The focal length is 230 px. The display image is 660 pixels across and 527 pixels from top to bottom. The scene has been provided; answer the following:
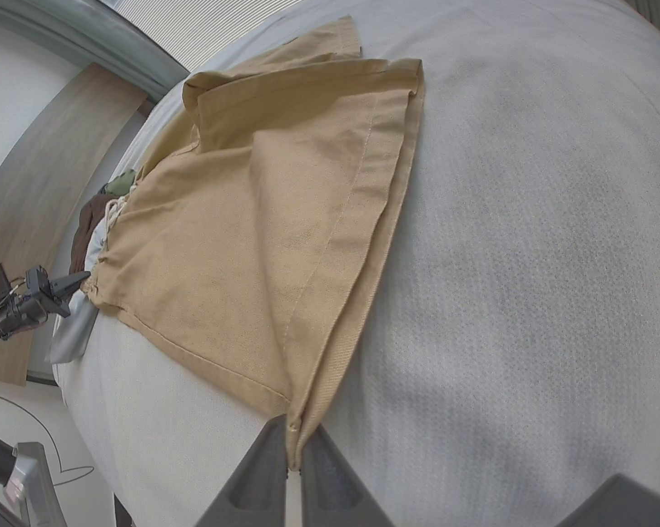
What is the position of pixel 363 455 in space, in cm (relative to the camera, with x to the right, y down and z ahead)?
(1.6, 7.5, 7.6)

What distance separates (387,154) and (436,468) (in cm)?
14.0

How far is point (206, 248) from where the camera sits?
0.540 ft

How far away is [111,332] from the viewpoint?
0.223 metres

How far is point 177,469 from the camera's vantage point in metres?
0.103

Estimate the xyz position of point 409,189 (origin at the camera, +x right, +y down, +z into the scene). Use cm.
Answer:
(3.9, -3.6, 11.3)

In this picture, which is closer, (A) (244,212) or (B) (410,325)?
(B) (410,325)

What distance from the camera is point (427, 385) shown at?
7.9 cm

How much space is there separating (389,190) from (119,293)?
0.302 meters

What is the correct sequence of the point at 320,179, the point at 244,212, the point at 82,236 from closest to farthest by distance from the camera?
the point at 320,179 → the point at 244,212 → the point at 82,236

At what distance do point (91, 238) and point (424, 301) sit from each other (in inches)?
22.15

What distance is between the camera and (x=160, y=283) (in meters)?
0.170

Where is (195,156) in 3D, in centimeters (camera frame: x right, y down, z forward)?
(-14.1, -12.1, 22.1)

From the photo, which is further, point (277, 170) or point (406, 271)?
point (277, 170)

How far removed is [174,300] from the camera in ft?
0.510

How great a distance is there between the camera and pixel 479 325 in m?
0.080

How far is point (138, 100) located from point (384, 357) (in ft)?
5.265

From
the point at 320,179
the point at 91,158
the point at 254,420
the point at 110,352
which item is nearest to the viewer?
the point at 254,420

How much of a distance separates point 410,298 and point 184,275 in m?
0.160

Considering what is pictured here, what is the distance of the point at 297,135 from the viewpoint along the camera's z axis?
6.37 inches

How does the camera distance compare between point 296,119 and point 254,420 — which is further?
point 296,119

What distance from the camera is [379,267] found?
98 mm

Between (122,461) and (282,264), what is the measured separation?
270 mm
